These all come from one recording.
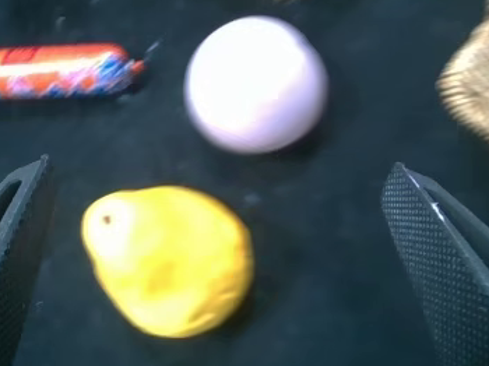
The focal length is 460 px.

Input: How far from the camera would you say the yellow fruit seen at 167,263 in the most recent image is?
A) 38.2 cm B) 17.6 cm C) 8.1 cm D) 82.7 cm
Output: B)
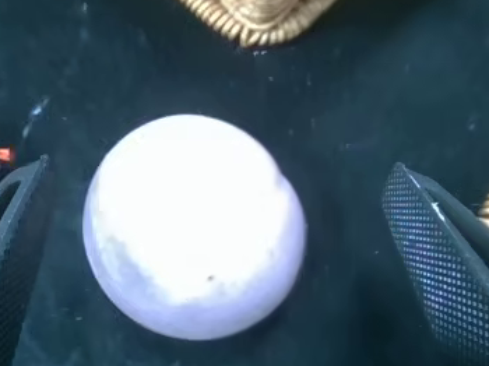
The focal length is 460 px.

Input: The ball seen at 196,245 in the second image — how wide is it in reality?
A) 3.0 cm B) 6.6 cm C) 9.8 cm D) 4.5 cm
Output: B)
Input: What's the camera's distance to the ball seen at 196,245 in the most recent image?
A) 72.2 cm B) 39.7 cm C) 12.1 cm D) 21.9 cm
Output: C)
